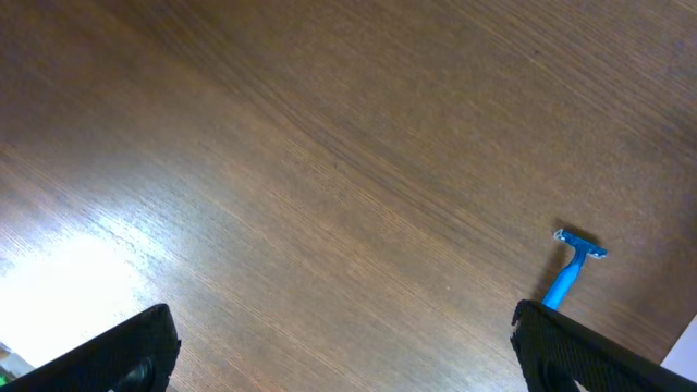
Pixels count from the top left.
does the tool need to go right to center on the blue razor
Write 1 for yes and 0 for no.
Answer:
1
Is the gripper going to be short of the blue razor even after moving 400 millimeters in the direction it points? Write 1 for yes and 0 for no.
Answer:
0
